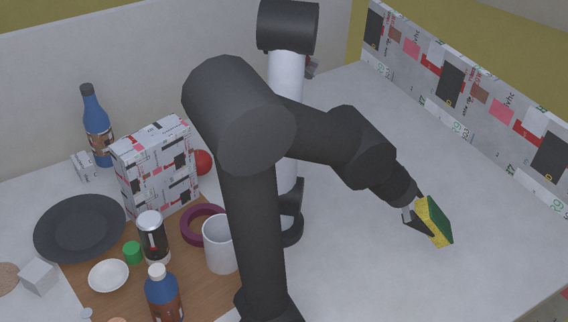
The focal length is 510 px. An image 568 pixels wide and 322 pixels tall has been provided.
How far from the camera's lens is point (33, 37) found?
1.204m

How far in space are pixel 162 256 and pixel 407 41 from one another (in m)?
0.914

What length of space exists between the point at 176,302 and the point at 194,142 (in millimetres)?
534

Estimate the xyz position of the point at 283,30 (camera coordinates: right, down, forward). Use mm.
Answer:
(-1, -209, 825)

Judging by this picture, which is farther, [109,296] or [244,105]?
[109,296]

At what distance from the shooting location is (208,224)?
3.499 feet

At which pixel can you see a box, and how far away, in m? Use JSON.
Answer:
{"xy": [84, 167], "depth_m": 1.235}

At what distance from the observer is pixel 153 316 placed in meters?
0.973

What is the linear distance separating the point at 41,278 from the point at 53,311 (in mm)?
71

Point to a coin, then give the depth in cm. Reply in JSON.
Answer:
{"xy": [86, 312], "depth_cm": 101.5}

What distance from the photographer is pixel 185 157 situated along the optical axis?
1.132 m

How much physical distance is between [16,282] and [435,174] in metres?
1.000

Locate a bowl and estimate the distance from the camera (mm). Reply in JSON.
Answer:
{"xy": [108, 275], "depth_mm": 1076}

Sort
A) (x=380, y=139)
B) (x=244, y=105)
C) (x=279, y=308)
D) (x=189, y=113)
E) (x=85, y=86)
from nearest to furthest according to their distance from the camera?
(x=244, y=105)
(x=189, y=113)
(x=380, y=139)
(x=279, y=308)
(x=85, y=86)

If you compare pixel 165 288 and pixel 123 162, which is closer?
pixel 165 288

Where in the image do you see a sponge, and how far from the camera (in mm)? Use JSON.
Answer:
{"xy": [435, 221], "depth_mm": 962}

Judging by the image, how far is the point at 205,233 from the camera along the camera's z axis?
3.510 feet

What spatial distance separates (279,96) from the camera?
61.3 cm

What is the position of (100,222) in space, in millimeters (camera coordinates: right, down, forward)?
(-420, 140, 1176)

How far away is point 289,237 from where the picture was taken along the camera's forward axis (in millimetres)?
1124

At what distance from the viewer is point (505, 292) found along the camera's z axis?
107.8cm
